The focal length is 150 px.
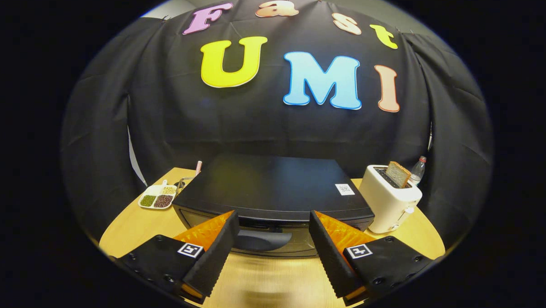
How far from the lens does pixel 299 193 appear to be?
24.3 cm

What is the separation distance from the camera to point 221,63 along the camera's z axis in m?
0.538

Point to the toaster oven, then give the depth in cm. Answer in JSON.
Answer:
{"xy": [275, 186], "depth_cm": 26.2}

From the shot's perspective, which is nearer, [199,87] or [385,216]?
[385,216]

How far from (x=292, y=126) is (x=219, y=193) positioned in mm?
498

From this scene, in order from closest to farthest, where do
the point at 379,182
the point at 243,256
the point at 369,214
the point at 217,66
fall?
the point at 369,214 < the point at 243,256 < the point at 379,182 < the point at 217,66

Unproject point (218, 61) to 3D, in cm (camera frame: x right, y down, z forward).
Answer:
(-25.9, -49.3, 53.4)

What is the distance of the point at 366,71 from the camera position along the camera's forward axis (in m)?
0.523

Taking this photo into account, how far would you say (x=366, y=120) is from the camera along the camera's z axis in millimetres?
614

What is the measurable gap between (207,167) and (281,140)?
409 millimetres

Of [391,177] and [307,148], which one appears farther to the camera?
[307,148]

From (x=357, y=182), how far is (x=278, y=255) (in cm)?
55.4

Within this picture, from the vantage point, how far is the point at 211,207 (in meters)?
0.200

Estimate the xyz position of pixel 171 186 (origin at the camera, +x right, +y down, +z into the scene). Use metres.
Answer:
(-0.428, 0.154, 0.509)

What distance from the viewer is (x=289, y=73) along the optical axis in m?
0.561

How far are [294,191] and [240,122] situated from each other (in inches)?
19.43

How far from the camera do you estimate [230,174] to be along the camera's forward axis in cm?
29.8

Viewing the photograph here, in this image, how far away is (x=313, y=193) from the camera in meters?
0.241
